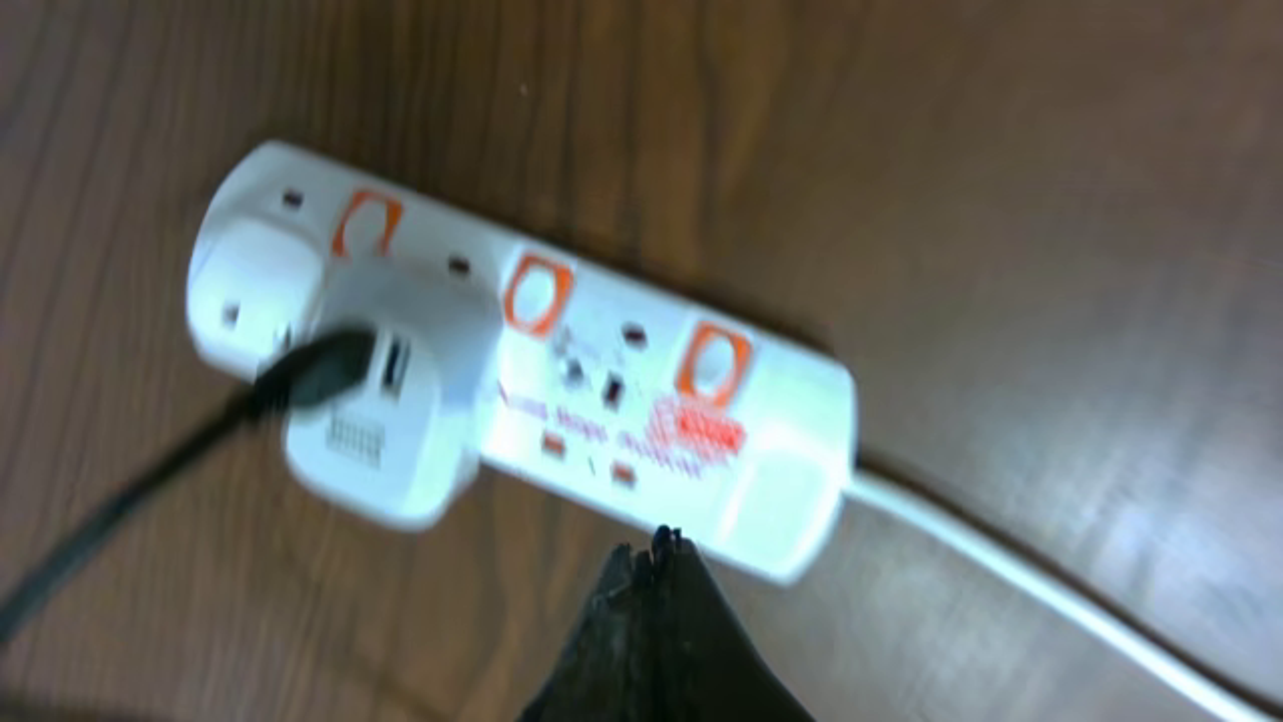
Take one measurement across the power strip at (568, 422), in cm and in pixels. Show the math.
True size ≈ 21.0 cm
Endpoints: (188, 277), (833, 523)
Size in pixels = sqrt((833 - 188)^2 + (523 - 277)^2) = 690 px
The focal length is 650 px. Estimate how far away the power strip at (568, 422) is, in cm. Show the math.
Distance = focal length * true size / size in pixels = 650 * 21.0 / 690 = 19.8 cm
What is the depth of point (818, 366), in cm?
18.5
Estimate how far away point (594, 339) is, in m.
0.190
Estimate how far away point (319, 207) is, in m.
0.194
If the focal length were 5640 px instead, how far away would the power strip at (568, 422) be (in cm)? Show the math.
Distance = focal length * true size / size in pixels = 5640 * 21.0 / 690 = 171.7 cm
